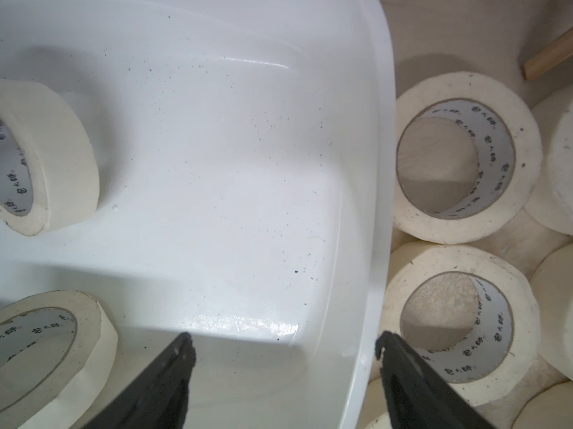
* **end effector centering move for the art tape roll at (25, 146):** left 186 mm, up 51 mm
* **left-right and up-down from the tool axis to the cream masking-tape roll at (462, 97):** right 122 mm, up 80 mm
* **TCP advance needed to reach the cream masking-tape roll at (462, 97):** 126 mm
